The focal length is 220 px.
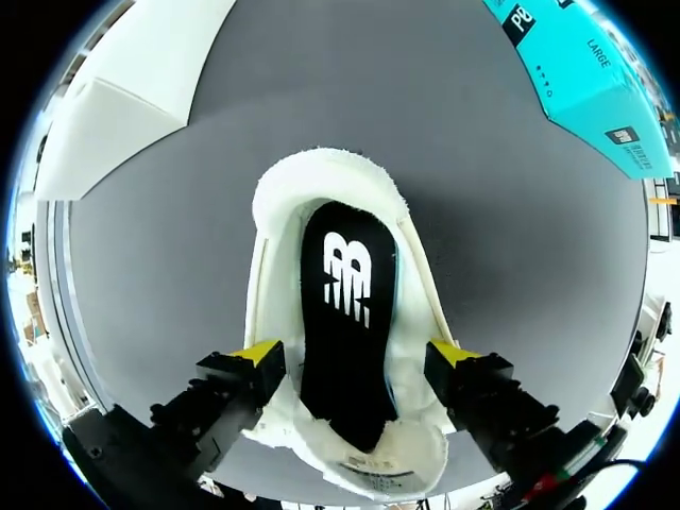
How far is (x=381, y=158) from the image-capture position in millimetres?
163

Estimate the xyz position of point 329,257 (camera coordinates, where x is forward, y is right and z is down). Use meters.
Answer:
(0.132, -0.015, -0.002)

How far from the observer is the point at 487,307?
0.182 meters

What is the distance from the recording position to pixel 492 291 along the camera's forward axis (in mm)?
180

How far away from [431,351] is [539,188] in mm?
208

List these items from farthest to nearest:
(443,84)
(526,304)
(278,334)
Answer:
(526,304), (443,84), (278,334)

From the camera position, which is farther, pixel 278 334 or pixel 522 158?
pixel 522 158

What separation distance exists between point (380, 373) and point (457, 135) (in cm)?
20.0

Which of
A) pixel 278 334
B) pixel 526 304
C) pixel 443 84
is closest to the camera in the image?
pixel 278 334

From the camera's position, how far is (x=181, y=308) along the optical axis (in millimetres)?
179

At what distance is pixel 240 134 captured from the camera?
15.6 cm

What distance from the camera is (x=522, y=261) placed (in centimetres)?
17.7

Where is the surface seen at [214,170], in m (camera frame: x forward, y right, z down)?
(0.160, -0.128, -0.082)

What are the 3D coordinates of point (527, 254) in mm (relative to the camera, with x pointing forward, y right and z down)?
(176, 172, -7)

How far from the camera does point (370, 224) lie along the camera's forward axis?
0.124 m

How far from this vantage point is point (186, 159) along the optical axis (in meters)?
0.157

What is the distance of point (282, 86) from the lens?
0.150 m

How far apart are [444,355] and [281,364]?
0.078m

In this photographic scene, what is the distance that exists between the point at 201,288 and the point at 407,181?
20.9cm

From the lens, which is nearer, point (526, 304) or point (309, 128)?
point (309, 128)

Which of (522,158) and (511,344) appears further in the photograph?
(511,344)

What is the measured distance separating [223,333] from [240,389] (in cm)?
15.1

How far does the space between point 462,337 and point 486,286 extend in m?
0.053
